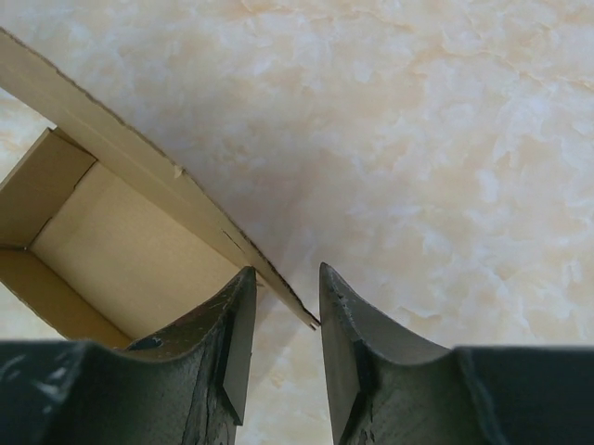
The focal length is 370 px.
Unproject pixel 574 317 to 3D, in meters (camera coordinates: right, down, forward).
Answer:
(0.183, 0.061, 0.238)

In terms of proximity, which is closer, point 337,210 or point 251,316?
point 251,316

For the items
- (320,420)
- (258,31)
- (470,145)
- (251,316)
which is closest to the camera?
(251,316)

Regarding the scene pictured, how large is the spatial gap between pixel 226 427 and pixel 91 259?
0.242 m

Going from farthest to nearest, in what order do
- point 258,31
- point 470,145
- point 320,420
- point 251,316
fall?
point 258,31 → point 470,145 → point 320,420 → point 251,316

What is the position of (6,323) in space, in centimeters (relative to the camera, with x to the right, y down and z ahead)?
(-22.0, 7.4, 27.3)

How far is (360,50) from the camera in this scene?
0.952 ft

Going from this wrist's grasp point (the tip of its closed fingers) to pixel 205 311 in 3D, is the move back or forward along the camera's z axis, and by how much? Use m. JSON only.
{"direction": "back", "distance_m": 0.051}

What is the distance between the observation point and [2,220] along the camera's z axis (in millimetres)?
248

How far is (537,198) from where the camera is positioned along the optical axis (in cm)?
25.5

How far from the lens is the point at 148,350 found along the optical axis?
0.070 m

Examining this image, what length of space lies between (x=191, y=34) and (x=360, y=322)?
30.5cm

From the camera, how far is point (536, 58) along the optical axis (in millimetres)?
275

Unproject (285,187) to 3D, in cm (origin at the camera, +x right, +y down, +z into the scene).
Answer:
(-0.9, -2.8, 27.3)

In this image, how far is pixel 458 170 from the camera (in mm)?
264

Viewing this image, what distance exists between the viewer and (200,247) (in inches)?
10.66

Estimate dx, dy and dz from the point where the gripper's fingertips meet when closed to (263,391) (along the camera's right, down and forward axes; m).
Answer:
(-0.019, 0.093, 0.098)

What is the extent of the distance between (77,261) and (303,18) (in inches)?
10.52

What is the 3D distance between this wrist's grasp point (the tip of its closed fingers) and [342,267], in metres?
0.115

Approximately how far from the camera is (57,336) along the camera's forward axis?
0.876 ft

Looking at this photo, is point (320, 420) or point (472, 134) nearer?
point (320, 420)

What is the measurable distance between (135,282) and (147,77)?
0.560 ft

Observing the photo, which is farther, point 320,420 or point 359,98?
point 359,98

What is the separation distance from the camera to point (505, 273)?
247 mm

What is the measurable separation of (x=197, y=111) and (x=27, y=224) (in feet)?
0.502

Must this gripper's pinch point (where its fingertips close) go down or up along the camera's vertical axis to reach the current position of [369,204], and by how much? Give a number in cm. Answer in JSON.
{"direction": "up", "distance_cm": 3.6}

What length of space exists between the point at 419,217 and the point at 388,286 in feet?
0.180
